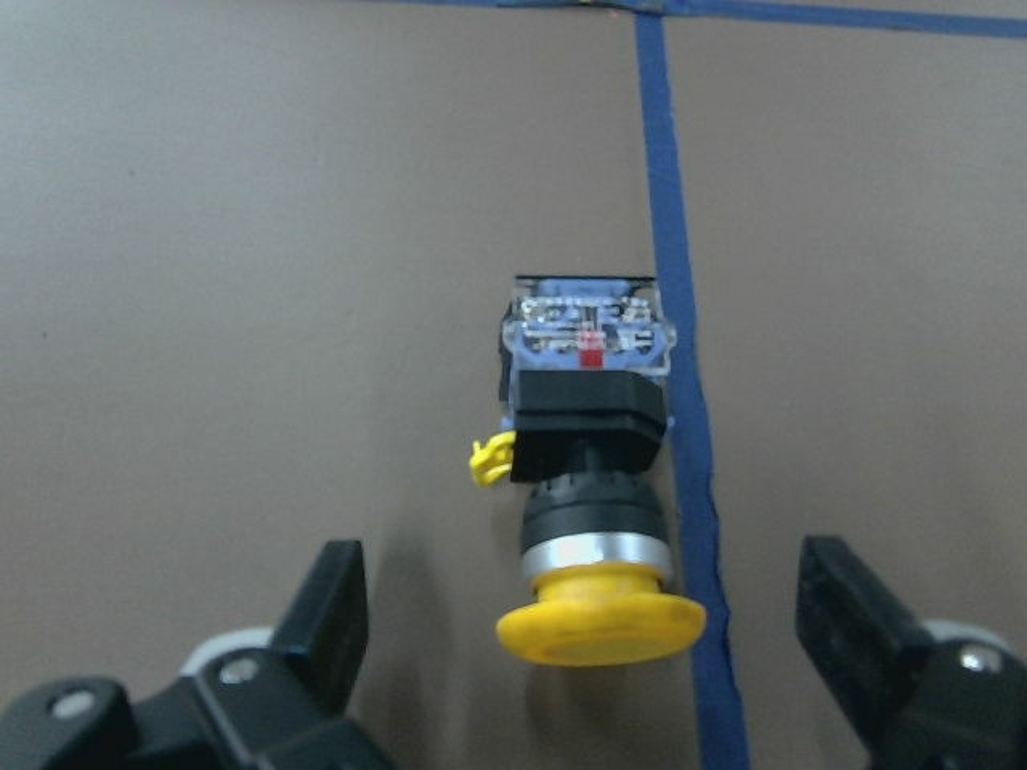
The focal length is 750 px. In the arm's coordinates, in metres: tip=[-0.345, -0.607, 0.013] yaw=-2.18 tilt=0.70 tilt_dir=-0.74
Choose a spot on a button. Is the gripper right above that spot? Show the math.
Button: pixel (584, 464)
Going straight down, the gripper lands at: (580, 564)
Offset right in the image ≈ -0.002 m
Offset up in the image ≈ 0.013 m
Image right, in the arm's axes = (cos(yaw), sin(yaw)) = (cos(-2.18), sin(-2.18)) = (-0.572, -0.820)
Image up, in the arm's axes = (-sin(yaw), cos(yaw)) = (0.820, -0.572)
Move = offset right · image right + offset up · image up = -0.002 · (-0.572, -0.820) + 0.013 · (0.820, -0.572) = (0.012, -0.006) m
Target = tip + move = (-0.345, -0.607) + (0.012, -0.006) = (-0.333, -0.613) m
Length of the move = √(0.012² + (-0.006)²) = 0.013 m
Lined up (within 0.02 m)? 0.013 < 0.02, so yes
